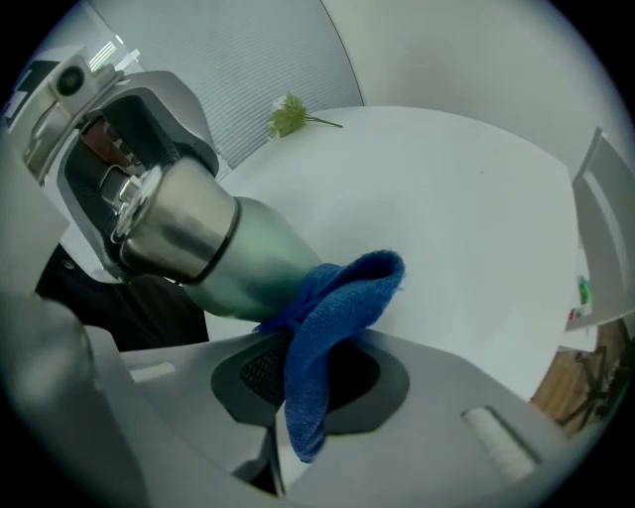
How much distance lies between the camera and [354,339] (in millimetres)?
77

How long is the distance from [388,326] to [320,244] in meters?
0.10

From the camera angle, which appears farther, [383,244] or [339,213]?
[339,213]

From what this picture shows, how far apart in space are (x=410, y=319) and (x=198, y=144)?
16.6 cm

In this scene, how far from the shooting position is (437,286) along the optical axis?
100 mm

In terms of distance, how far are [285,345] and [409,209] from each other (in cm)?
16.5

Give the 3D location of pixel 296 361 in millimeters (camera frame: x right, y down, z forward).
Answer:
(-12, 65, 78)

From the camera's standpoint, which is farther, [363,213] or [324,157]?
[324,157]

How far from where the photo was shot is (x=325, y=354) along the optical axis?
8.1 centimetres

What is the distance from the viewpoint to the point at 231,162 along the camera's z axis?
0.67 metres

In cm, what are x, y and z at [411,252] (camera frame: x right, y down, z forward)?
(8.6, 0.0, 12.2)

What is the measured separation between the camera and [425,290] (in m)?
0.10

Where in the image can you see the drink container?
(214, 248)

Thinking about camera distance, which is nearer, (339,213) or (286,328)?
(286,328)

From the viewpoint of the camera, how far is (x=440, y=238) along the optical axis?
114 millimetres

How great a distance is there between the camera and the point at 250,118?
22.74 inches

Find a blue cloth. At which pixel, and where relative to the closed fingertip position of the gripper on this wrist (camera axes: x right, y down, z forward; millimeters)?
[331,317], offset (16, -17, -28)

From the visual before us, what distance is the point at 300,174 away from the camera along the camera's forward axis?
258 mm

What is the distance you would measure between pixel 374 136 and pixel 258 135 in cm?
72.4
